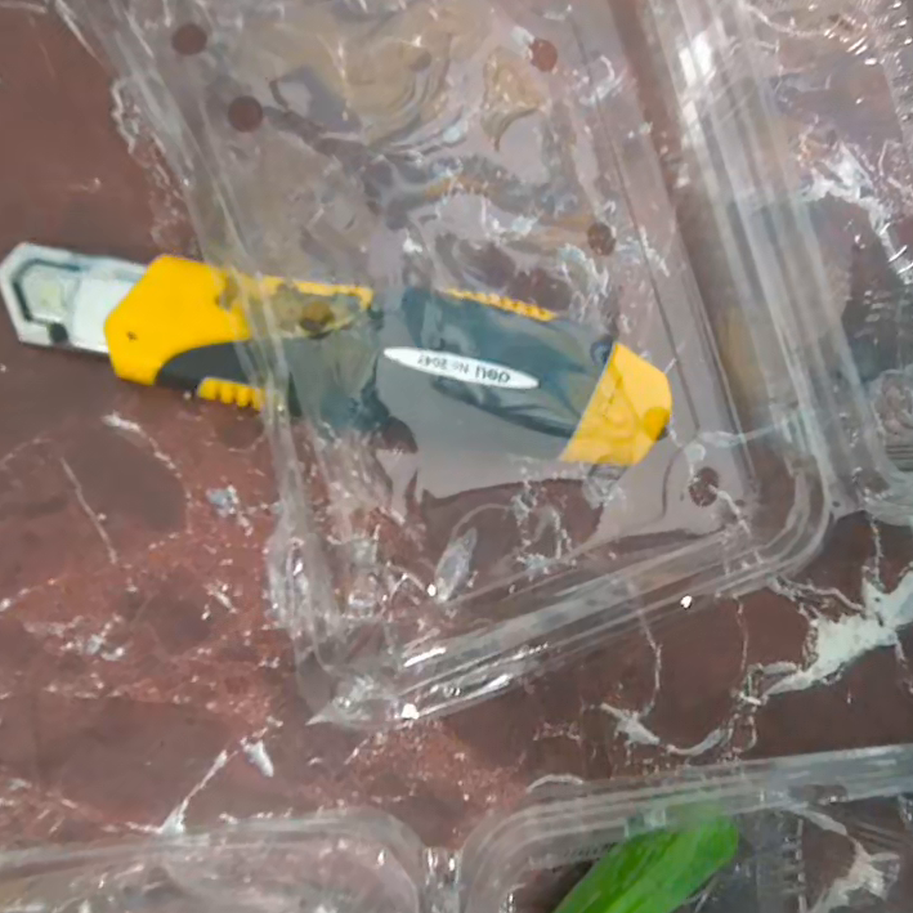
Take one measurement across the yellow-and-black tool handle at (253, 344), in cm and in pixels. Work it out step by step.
Real size ≈ 15.6 cm
Edges: (11, 315), (670, 395)
Apparent size = √((670 − 11)² + (395 − 315)²) = 664 px
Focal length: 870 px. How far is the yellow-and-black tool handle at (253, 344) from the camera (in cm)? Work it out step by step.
Depth = focal length × real size / apparent size = 870 × 15.6 / 664 = 20.4 cm
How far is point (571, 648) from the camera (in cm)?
23.5
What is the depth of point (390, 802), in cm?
21.5
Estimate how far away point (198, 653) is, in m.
0.203
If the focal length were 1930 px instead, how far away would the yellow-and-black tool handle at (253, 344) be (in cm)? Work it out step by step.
Depth = focal length × real size / apparent size = 1930 × 15.6 / 664 = 45.3 cm
